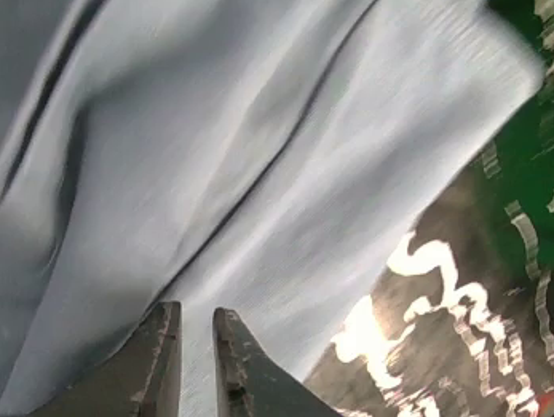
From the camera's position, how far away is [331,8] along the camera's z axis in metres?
0.17

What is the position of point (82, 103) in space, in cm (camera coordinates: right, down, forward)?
(-4.3, -2.3, 13.4)

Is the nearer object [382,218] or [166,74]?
[166,74]

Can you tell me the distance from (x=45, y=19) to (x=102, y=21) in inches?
0.56

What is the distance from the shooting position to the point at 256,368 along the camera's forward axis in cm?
10.3

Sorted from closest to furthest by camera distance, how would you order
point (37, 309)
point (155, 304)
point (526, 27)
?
point (37, 309) → point (155, 304) → point (526, 27)

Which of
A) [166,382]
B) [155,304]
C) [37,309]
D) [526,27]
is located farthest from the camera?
[526,27]

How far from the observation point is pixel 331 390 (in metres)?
0.23

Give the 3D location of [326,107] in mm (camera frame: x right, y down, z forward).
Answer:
(13, -27, 175)

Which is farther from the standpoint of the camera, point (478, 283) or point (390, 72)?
point (478, 283)

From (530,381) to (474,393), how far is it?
56 millimetres

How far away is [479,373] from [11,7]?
266 millimetres

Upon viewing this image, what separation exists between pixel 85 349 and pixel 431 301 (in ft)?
0.55

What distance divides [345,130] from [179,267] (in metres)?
0.06

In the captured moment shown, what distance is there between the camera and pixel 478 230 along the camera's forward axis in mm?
279

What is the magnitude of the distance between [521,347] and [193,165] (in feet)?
0.81

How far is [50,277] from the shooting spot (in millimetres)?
135

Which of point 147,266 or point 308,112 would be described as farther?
point 308,112

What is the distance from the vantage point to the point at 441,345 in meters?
0.28

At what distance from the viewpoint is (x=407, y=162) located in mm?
194

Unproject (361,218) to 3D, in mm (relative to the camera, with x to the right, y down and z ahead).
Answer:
(24, 3, 187)

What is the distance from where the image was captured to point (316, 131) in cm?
17.5

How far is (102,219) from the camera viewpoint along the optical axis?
0.444 ft
